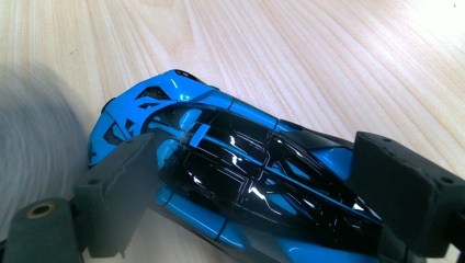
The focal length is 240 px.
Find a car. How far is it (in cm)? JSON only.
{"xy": [252, 190], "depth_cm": 8.6}
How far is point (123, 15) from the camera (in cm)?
19.0
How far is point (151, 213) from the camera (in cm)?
11.8
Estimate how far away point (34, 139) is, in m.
0.14
